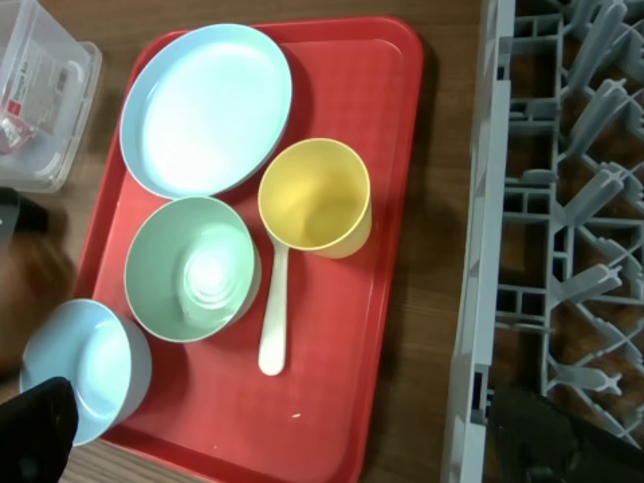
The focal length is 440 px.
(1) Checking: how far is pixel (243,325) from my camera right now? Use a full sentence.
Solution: Pixel (243,325) has a depth from the camera of 36.7 cm.
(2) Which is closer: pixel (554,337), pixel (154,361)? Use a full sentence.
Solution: Of pixel (154,361) and pixel (554,337), the one nearer the lens is pixel (554,337).
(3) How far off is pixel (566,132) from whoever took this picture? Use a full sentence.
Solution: The camera sees pixel (566,132) at a depth of 33.2 cm.
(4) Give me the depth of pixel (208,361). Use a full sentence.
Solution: Pixel (208,361) has a depth from the camera of 36.7 cm.
